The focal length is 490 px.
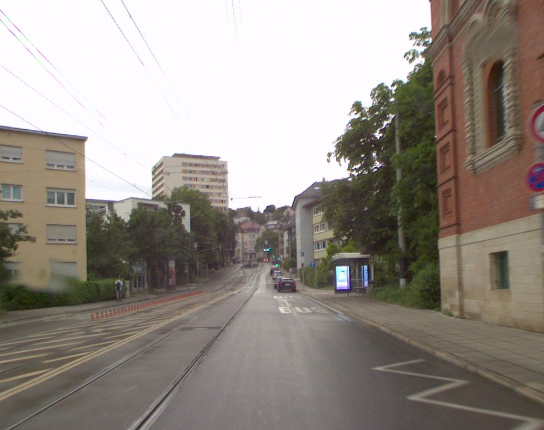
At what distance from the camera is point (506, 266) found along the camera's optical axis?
42.8ft

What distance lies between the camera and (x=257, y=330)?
45.4ft

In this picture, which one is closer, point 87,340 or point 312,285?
point 87,340

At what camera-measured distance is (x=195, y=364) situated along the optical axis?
27.5ft

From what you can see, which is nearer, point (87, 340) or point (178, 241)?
point (87, 340)

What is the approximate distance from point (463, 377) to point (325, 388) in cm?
231

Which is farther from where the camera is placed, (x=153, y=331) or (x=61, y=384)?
(x=153, y=331)

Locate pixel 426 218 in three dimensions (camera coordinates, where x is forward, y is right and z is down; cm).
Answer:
(2233, 682, 25)

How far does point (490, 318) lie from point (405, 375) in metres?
7.20

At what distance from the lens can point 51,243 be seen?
35.8 m

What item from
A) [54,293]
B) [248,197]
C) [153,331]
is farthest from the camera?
[54,293]

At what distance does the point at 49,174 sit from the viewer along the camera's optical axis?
119ft

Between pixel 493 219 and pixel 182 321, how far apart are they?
34.9 feet

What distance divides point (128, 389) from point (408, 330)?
8410 mm

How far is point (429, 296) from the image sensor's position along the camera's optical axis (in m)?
19.0

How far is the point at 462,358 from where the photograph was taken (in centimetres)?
852

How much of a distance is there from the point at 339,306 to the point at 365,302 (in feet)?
6.11

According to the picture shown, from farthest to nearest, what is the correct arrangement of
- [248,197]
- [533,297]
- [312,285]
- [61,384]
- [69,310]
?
[312,285] → [69,310] → [248,197] → [533,297] → [61,384]

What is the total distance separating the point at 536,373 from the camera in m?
6.97

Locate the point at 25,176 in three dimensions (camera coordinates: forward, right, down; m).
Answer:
(35.35, -18.03, -2.68)

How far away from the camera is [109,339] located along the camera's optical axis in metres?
12.7

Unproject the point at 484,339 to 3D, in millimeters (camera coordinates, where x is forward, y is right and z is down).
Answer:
(10512, 4521, 2654)

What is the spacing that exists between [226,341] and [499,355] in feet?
19.5
